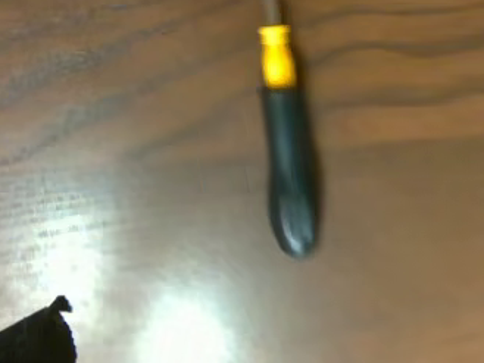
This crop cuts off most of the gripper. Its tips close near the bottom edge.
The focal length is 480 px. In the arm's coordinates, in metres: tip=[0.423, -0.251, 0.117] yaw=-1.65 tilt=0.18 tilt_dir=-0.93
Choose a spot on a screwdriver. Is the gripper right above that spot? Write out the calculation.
Screwdriver: pixel (293, 159)
Going straight down, the gripper lands at: (250, 166)
Gap right in the picture ≈ 0.018 m
Gap up in the picture ≈ 0.006 m
Picture right, in the arm's axes = (cos(yaw), sin(yaw)) = (cos(-1.65), sin(-1.65)) = (-0.079, -0.997)
Picture up, in the arm's axes = (-sin(yaw), cos(yaw)) = (0.997, -0.079)
Move = gap right × picture right + gap up × picture up = 0.018 × (-0.079, -0.997) + 0.006 × (0.997, -0.079) = (0.005, -0.018) m
Target = tip + move = (0.423, -0.251) + (0.005, -0.018) = (0.428, -0.269) m
Length of the move = √(0.005² + (-0.018)²) = 0.019 m
Lined up (within 0.02 m)? 0.019 < 0.02, so yes
